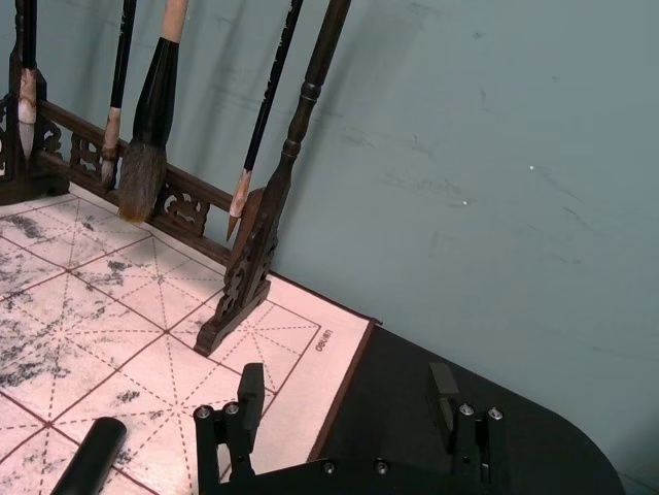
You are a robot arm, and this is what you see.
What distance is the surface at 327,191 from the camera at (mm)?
414 mm
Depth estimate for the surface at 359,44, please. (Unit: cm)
36.0 cm
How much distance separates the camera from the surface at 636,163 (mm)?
331 mm
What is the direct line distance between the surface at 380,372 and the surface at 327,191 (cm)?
18.3 cm
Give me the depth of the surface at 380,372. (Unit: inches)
14.1 in
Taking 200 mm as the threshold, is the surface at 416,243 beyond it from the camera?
Yes
